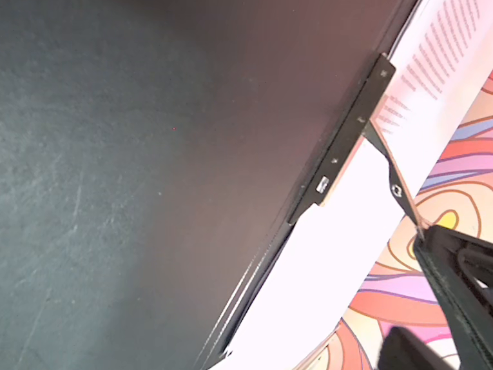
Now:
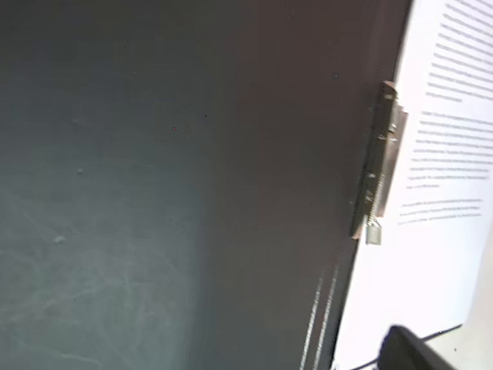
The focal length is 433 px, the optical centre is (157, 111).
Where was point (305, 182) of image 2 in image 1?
[271, 169]
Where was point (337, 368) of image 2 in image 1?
[233, 347]
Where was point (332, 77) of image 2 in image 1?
[344, 32]
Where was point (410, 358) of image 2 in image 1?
on the gripper
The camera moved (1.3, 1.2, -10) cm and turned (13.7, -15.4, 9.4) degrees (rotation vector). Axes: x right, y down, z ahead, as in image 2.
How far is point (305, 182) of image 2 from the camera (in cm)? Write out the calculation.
In image 1: (271, 169)
Lens distortion: small
Without the rotation = (271, 169) rotated by (-13.7, 15.4, -9.4) degrees = (440, 260)
Shift in x = 440 - 305 = 135 px
Pixels from centre = 440 - 157 = 283 px
Depth = (focal length * move right - pixels from centre * move ahead) / shift = (433 * 1.3 - 283 * (-10)) / 135 = (562.9 - (-2830)) / 135 = 3392.9 / 135 = 25.1 cm
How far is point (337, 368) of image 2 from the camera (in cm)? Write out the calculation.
In image 1: (233, 347)
Lens distortion: small, but non-square pixels can throw off triangulation
Depth ~ 31.3 cm
